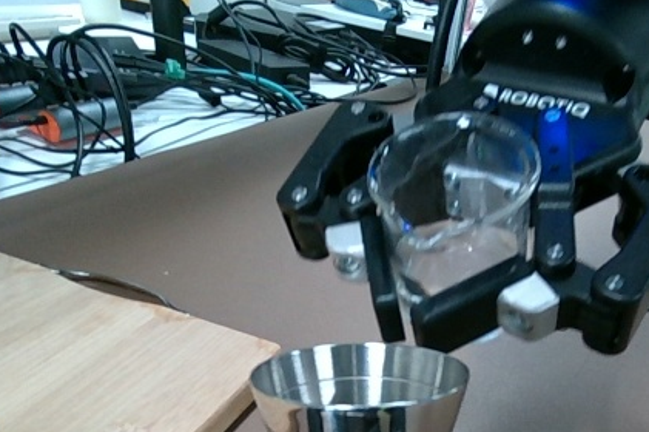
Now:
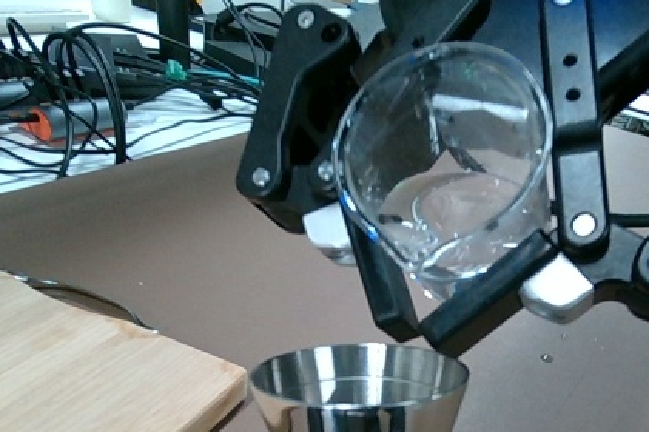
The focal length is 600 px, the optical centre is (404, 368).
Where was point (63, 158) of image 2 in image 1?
[76, 158]
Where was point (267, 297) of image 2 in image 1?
[288, 280]
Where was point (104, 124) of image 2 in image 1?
[111, 123]
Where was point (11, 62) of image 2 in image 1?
[15, 67]
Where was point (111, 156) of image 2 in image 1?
[120, 155]
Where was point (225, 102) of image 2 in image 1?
[224, 99]
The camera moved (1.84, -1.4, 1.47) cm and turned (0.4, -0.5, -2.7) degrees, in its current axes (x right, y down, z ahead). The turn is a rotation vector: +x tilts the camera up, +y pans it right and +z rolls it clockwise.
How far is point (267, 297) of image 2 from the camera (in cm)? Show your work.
In image 1: (288, 280)
Lens distortion: small
With the camera's turn undone = (288, 280) rotated by (-0.4, 0.5, 2.7) degrees = (298, 279)
Disparity in x = 298 - 267 = 31 px
Pixels from centre = 298 - 404 = -106 px
Depth = (focal length × move right - pixels from centre × move ahead) / disparity = (600 × 1.84 - (-106) × 1.47) / 31 = (1104 - (-155.82)) / 31 = 1259.82 / 31 = 40.6 cm
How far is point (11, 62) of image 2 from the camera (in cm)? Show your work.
In image 1: (15, 67)
Lens distortion: small
With the camera's turn undone = (15, 67) rotated by (-0.4, 0.5, 2.7) degrees = (38, 56)
Disparity in x = 38 - 11 = 27 px
Pixels from centre = 38 - 404 = -366 px
Depth = (focal length × move right - pixels from centre × move ahead) / disparity = (600 × 1.84 - (-366) × 1.47) / 27 = (1104 - (-538.02)) / 27 = 1642.02 / 27 = 60.8 cm
